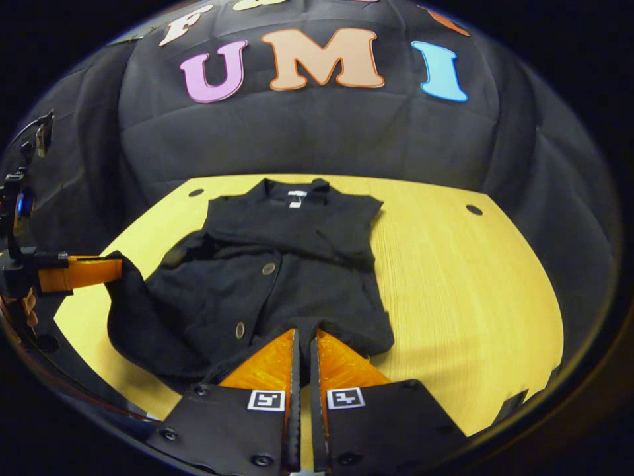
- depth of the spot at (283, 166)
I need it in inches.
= 28.0
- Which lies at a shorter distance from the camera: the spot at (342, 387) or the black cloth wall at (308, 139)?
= spot at (342, 387)
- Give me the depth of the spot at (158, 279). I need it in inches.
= 10.9
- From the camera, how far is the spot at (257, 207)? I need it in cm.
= 43.8
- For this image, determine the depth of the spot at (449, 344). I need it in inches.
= 7.8
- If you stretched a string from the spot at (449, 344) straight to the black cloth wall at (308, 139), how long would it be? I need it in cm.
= 69.0
